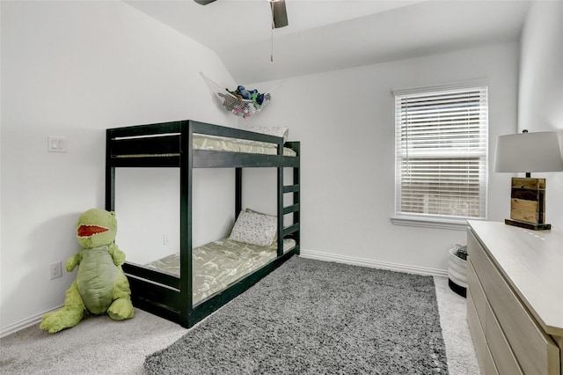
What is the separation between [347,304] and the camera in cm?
223

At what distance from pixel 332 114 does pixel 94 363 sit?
2.96 metres

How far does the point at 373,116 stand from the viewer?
121 inches

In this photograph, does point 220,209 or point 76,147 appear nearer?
point 76,147

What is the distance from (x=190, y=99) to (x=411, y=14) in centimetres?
223

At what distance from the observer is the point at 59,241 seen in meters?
2.06

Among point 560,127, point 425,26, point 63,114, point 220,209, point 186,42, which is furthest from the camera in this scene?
point 220,209

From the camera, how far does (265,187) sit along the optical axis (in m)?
3.71

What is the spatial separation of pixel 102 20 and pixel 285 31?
1.56m

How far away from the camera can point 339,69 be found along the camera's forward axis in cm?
323

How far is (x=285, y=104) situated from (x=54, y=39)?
227cm

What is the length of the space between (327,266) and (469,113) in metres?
2.04

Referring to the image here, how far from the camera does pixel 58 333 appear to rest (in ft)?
5.98

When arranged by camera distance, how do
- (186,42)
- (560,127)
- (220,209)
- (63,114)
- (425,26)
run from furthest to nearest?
(220,209) > (186,42) > (425,26) > (63,114) > (560,127)

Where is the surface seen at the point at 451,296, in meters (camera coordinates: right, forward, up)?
(1.41, 2.39, -0.90)

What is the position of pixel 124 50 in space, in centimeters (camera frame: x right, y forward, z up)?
(-132, 242, 115)

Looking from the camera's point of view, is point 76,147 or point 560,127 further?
point 76,147

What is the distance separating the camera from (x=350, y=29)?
2.69 m

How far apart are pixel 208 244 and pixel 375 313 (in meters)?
1.95

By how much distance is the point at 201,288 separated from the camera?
83.6 inches

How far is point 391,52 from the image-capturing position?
9.34 ft

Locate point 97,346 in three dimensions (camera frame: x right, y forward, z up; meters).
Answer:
(-1.08, 1.70, -0.93)
